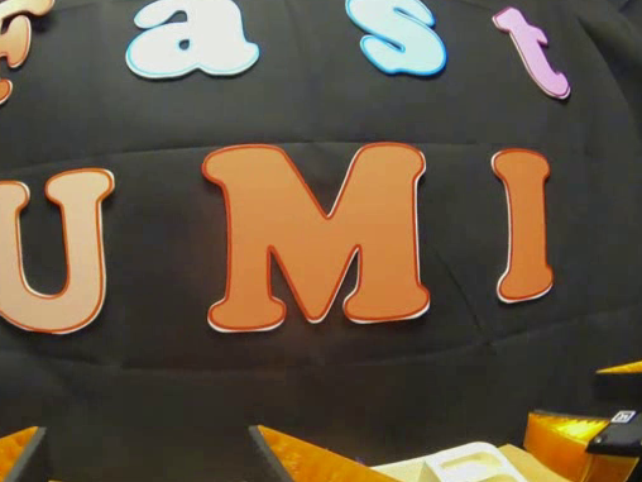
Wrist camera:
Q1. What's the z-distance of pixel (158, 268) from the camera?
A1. 62.3 centimeters

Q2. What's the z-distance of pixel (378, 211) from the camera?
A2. 69.1 centimeters

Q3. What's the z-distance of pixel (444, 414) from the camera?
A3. 71.7 centimeters

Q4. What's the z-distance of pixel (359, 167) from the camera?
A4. 68.9 centimeters

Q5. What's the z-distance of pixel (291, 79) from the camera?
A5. 68.4 centimeters

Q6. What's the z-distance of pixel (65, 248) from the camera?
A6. 59.1 centimeters

